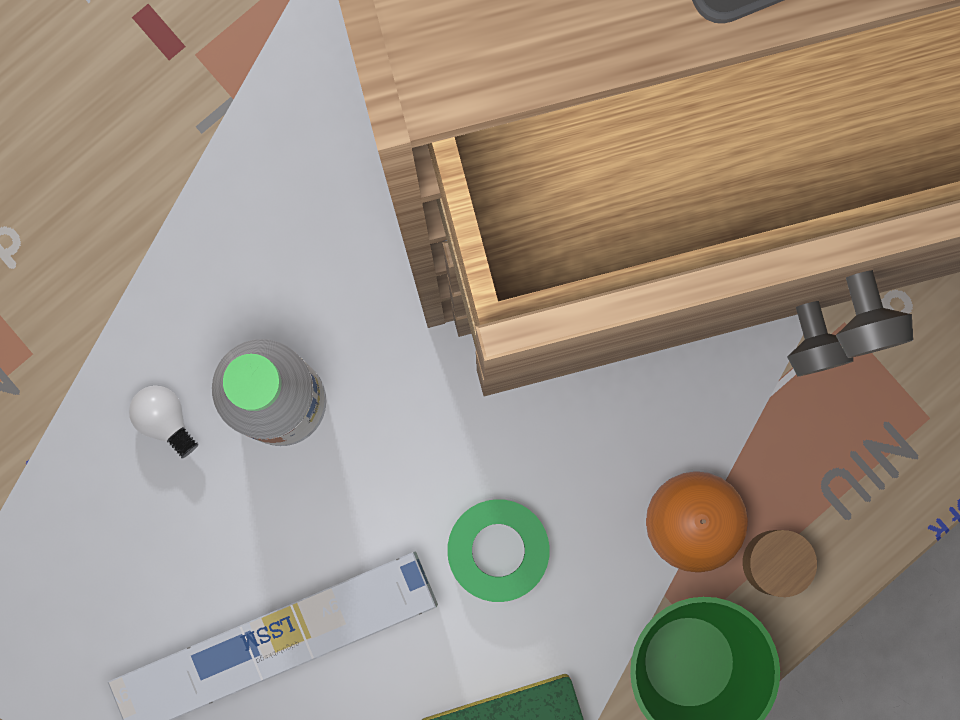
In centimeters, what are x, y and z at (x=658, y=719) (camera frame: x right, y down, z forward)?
(10.1, 20.3, 106.3)

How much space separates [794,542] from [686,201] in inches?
17.28

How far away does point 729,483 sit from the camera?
1.151 m

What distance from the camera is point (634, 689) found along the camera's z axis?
3.456 feet

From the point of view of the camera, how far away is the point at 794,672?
2.000 metres

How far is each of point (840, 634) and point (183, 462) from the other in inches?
41.23

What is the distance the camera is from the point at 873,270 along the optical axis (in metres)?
0.676

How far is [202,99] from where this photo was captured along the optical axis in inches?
46.22

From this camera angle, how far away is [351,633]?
43.11 inches

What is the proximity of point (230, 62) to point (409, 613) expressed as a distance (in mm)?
362

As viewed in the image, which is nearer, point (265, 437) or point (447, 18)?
point (447, 18)

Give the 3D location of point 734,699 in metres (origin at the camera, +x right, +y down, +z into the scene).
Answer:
(0.150, 0.200, 1.107)

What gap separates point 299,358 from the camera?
1.051m

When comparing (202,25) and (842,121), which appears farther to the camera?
(202,25)

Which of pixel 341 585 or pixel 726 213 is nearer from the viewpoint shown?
pixel 726 213

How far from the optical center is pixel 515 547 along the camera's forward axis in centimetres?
114.7

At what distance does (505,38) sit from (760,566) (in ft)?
1.844
